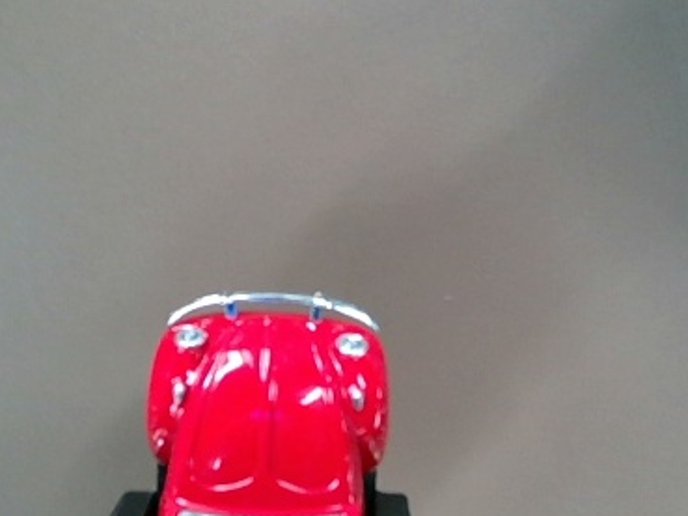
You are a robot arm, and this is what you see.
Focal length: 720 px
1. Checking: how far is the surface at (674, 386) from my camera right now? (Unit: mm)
252 millimeters
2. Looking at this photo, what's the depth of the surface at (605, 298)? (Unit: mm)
243 millimeters
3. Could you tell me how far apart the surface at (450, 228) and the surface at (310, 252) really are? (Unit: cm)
4.5 centimeters
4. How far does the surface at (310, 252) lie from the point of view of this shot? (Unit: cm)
22.3 centimeters
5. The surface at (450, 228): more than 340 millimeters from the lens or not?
no
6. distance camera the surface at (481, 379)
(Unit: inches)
9.4 inches
